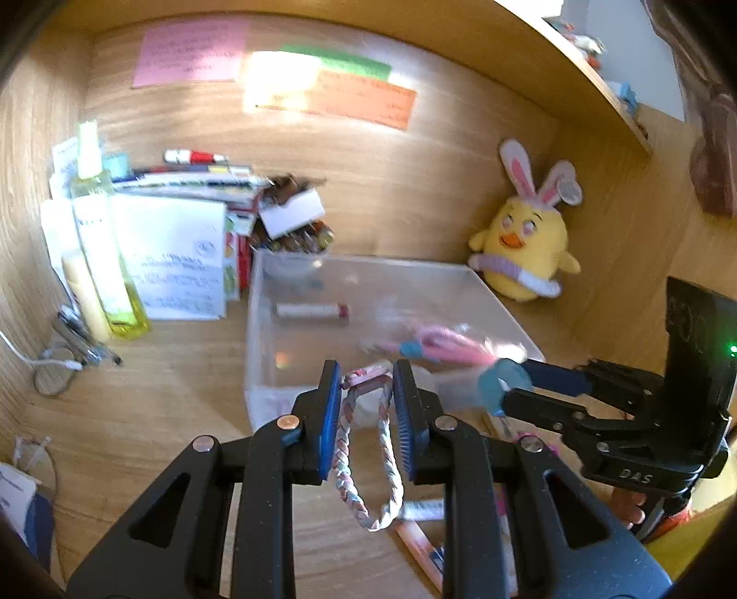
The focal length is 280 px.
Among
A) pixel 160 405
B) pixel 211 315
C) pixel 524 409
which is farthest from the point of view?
pixel 211 315

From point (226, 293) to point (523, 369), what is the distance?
304mm

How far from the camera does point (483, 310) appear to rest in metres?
0.31

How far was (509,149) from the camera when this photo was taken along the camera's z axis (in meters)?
0.39

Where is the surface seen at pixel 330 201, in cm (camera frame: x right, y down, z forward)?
(-5.6, -13.9, 38.5)

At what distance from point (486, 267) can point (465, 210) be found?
0.11 meters

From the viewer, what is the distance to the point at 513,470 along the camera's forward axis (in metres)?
0.06

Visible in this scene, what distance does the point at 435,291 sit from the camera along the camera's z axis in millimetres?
350

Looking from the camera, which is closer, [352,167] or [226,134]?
[226,134]

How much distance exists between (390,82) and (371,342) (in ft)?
1.10

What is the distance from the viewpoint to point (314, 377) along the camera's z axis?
254mm

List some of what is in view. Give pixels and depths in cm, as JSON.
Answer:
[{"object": "white box", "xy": [172, 261], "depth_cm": 21.6}]

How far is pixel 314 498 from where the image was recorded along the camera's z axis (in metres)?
0.16

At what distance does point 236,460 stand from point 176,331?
0.799 feet

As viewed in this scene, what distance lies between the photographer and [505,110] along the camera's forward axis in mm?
354

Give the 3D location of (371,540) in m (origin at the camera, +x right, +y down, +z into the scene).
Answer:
(0.001, 0.168, 0.145)

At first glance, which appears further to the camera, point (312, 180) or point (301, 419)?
point (312, 180)

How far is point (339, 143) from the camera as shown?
33.5 centimetres
